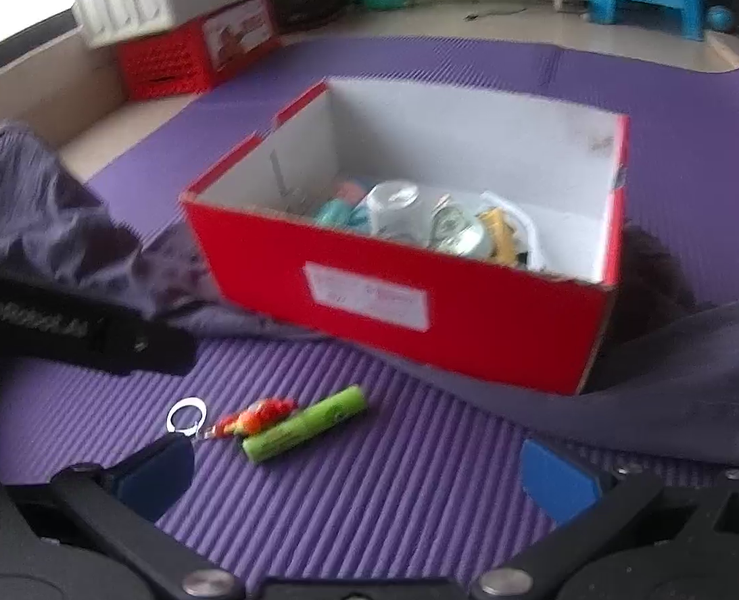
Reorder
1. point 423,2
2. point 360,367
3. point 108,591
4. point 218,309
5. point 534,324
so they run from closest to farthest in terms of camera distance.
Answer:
point 108,591 < point 534,324 < point 360,367 < point 218,309 < point 423,2

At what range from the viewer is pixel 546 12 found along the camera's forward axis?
124.1cm

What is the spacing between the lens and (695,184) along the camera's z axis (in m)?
0.48

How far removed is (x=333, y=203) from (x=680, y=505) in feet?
1.17

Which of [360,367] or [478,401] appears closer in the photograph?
[478,401]

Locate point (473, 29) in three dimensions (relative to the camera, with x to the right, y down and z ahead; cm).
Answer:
(25.6, -66.6, 109.0)

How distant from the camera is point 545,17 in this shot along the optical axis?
46.86 inches

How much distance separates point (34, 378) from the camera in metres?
0.37

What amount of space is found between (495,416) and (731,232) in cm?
34.4

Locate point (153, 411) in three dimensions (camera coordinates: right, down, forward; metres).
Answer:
(-0.158, 0.080, 0.337)

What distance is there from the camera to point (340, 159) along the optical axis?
19.80 inches

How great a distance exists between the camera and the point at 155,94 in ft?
3.11

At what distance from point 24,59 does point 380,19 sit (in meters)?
0.92

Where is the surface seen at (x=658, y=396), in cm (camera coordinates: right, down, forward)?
(17.2, 5.6, 26.0)

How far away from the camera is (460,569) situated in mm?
237

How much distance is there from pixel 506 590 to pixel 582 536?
19mm

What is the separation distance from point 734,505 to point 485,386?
240 millimetres

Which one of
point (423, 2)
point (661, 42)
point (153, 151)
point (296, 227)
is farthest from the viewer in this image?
point (423, 2)

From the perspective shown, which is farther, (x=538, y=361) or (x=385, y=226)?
(x=385, y=226)

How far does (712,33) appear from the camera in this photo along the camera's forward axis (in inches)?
39.46

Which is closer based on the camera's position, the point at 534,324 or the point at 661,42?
the point at 534,324

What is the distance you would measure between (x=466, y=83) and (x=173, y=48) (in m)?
0.58

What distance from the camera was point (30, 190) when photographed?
0.40 m
